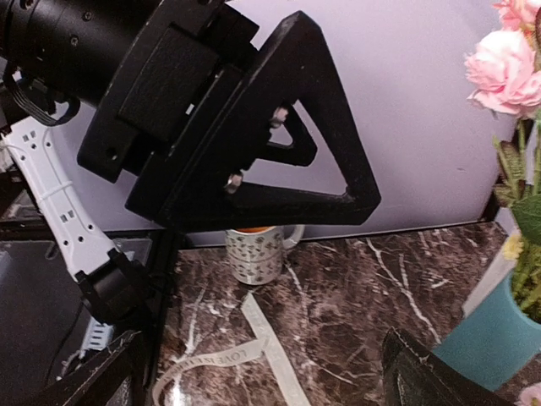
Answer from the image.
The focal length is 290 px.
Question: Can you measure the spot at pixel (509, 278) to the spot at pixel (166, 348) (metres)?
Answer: 0.412m

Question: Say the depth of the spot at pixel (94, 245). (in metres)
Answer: 0.285m

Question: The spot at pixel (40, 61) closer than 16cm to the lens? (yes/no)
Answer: yes

